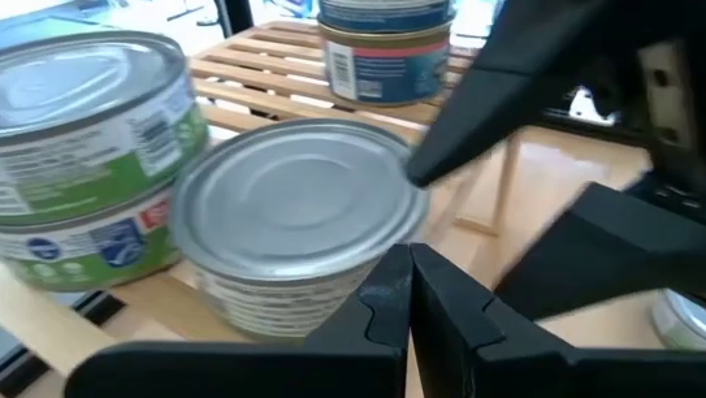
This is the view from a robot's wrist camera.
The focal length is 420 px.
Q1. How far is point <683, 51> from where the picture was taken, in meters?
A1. 0.108 meters

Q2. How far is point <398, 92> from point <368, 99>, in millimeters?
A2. 18 millimeters

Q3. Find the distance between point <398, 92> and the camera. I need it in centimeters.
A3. 23.7 centimeters

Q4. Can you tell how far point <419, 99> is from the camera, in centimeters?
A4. 24.3 centimeters

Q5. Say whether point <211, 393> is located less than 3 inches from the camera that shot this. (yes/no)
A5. yes

